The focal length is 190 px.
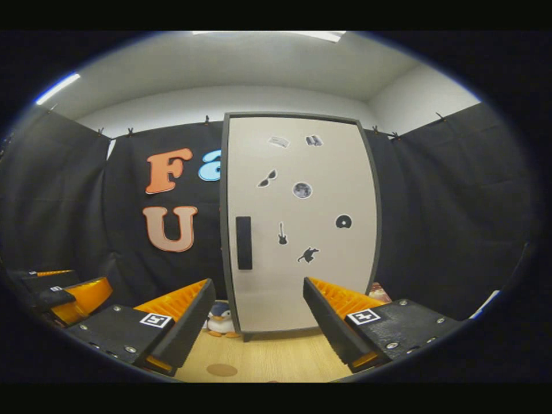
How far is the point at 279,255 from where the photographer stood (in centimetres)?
40.6

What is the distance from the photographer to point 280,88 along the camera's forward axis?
168.6 centimetres

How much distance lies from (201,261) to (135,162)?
0.809m

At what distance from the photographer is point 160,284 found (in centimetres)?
84.1

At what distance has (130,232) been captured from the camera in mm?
799

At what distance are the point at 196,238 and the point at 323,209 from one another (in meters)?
0.733

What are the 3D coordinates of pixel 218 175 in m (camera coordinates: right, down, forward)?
(-0.305, -0.198, 0.936)

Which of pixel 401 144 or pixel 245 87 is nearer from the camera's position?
pixel 401 144

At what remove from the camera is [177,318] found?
0.078m

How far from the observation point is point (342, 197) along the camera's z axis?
1.388 feet

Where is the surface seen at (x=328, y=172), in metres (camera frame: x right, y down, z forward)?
(0.128, -0.094, 0.427)

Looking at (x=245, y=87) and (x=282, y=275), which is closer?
(x=282, y=275)

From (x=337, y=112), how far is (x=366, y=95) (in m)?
0.634

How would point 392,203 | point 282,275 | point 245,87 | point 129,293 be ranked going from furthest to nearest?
point 245,87, point 392,203, point 129,293, point 282,275

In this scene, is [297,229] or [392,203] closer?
[297,229]

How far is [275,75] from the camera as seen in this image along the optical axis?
150.9 centimetres

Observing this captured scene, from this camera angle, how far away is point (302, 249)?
41.0cm

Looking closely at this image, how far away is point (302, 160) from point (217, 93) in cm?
183.3

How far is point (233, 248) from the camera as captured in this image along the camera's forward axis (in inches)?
15.62

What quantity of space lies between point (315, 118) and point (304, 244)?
1.253 ft

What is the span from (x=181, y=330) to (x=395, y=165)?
1437 millimetres

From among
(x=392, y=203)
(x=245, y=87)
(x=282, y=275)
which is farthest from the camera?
(x=245, y=87)

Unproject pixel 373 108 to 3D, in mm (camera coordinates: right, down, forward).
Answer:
(1303, -1425, 1788)
